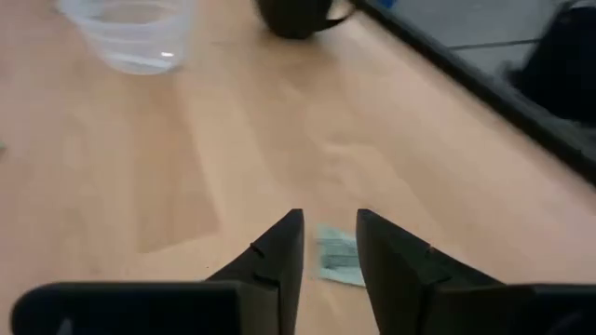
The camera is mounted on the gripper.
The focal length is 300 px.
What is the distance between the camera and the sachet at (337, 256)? approximately 0.186 m
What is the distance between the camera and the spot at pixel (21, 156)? approximately 0.211 m
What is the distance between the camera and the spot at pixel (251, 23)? approximately 0.407 m
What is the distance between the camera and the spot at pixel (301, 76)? approximately 0.327 m
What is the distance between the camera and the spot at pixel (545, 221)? approximately 0.223 m
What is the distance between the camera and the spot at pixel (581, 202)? approximately 0.241 m
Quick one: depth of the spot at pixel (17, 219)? approximately 0.179 m
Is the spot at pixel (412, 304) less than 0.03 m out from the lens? no
